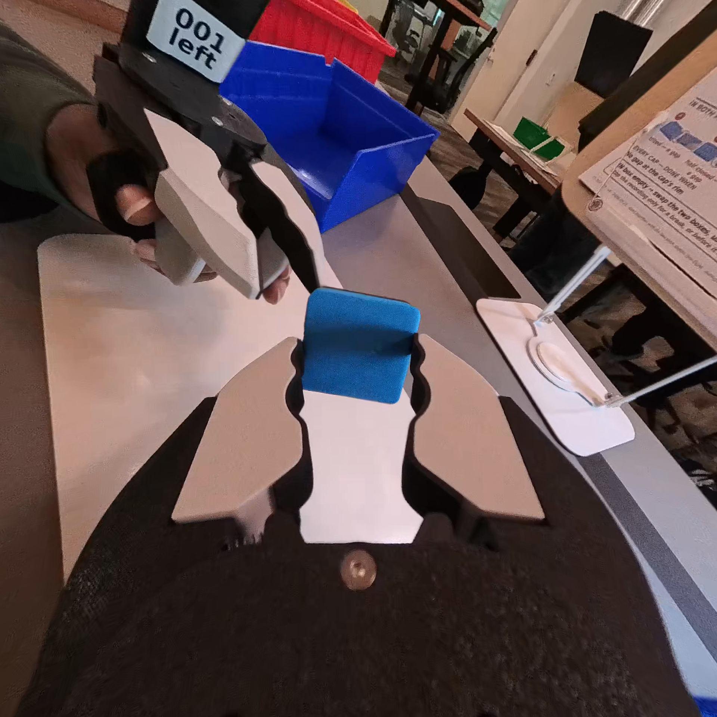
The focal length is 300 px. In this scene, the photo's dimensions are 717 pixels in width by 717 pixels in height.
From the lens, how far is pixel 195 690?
0.038 metres

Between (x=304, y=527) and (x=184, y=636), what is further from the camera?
(x=304, y=527)

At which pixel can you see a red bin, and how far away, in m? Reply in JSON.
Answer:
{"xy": [310, 27], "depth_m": 0.585}

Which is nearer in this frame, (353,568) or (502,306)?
(353,568)

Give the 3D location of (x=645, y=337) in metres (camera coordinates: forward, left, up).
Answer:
(1.714, -1.633, 0.120)

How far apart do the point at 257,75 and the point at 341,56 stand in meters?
0.391

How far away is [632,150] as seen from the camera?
0.975ft

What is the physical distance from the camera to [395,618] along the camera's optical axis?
4.4cm

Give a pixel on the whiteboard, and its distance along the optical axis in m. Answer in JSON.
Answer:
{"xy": [155, 349], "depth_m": 0.206}

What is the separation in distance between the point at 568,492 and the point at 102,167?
0.209 meters

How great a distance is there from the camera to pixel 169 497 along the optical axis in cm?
6.4

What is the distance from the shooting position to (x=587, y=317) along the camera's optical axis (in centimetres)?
246.7

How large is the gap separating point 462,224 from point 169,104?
21.18 inches

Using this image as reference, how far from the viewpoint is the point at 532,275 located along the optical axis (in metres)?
1.329

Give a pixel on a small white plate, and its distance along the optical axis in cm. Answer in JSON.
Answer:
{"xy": [555, 372], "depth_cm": 37.9}

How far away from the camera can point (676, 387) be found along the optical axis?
1.547 m

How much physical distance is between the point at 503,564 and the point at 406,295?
33.6cm

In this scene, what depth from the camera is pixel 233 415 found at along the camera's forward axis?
85mm

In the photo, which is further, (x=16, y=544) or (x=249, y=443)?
(x=16, y=544)

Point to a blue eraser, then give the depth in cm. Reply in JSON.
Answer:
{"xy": [359, 345], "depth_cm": 13.6}

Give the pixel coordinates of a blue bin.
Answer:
[349,147]

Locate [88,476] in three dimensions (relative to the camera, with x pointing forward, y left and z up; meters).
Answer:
(0.154, 0.139, -0.061)
